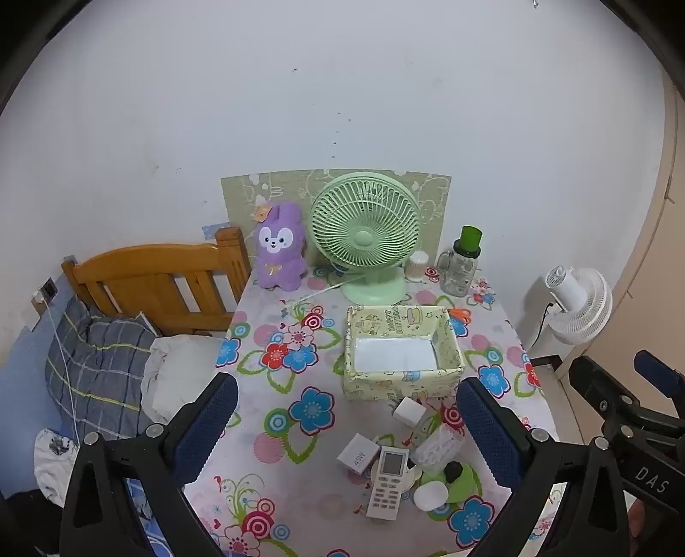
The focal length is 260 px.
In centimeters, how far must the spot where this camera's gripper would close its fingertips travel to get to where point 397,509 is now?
32.1

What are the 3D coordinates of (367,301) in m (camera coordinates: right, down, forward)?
(0.053, 0.005, 0.648)

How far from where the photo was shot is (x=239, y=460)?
1.188 feet

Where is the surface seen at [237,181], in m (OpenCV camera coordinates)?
(-0.279, -0.304, 0.589)

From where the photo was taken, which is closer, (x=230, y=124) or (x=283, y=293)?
(x=230, y=124)

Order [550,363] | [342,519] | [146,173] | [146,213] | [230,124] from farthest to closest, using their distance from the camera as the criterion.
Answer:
[550,363] > [146,213] > [146,173] > [230,124] > [342,519]

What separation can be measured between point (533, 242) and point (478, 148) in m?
0.40

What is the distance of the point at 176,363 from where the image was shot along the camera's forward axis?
566 mm

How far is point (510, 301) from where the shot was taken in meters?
0.89

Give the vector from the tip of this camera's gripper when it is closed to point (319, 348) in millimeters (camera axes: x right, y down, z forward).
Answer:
(-56, 69, 419)

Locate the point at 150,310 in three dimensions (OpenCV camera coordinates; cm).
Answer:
(-77.5, 4.5, 83.5)

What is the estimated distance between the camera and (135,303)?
0.80 metres

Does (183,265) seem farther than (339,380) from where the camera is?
Yes

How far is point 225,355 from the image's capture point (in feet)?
1.74

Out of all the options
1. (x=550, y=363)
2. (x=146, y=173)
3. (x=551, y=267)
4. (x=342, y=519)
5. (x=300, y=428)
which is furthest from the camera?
(x=550, y=363)

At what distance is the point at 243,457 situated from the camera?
368 mm

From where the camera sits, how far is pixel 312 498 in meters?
0.32

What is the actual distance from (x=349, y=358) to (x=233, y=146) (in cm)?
56.0

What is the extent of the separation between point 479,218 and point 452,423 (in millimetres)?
564

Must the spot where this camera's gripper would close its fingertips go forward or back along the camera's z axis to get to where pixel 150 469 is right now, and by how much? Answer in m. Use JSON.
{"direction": "back", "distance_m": 0.084}

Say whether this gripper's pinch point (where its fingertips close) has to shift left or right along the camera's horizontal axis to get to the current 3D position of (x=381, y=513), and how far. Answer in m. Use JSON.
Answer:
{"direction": "right", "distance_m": 0.052}

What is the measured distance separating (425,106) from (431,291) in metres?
0.48

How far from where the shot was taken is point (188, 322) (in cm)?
86.9

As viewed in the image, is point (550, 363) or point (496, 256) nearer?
point (496, 256)

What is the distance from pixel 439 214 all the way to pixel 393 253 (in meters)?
0.28

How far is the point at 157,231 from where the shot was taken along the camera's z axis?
25.92 inches

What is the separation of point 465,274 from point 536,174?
403mm
